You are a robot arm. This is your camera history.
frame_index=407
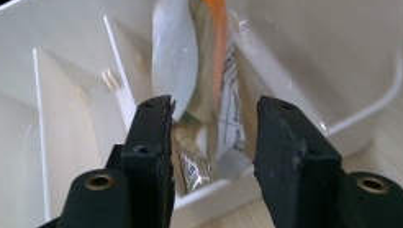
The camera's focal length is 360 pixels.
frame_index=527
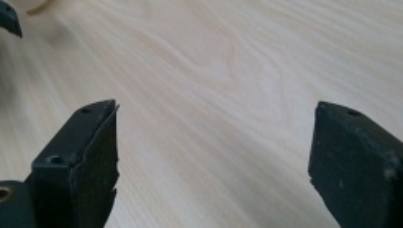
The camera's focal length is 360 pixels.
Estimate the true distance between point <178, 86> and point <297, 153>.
My estimate is 0.084m.
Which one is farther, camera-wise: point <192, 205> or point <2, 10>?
Looks like point <2, 10>.
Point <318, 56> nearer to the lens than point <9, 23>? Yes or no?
yes
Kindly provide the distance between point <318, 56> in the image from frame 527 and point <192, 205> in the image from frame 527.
Looks like 0.101m.
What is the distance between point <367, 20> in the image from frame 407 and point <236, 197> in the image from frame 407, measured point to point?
Around 0.103m.
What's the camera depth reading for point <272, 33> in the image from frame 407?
The depth is 0.255m.
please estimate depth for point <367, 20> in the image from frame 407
Roughly 0.166m.
